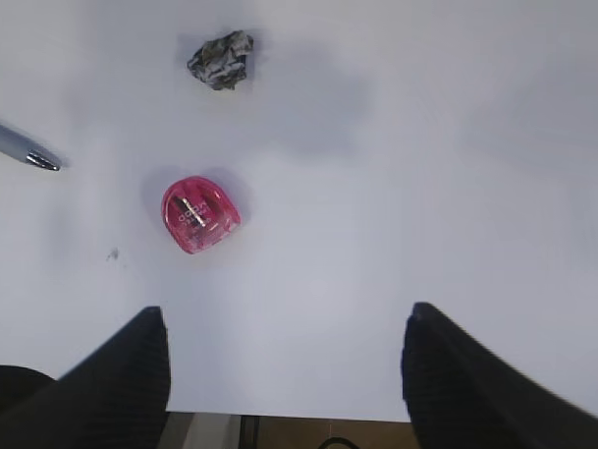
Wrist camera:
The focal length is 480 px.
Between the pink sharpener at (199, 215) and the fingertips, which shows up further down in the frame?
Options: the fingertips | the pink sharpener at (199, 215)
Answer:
the fingertips
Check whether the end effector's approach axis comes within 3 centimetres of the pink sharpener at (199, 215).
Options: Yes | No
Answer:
No
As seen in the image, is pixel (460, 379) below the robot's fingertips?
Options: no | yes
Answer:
yes
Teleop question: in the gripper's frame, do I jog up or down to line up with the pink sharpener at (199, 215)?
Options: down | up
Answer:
down
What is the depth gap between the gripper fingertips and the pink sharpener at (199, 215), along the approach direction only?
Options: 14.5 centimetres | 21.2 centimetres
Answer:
14.5 centimetres
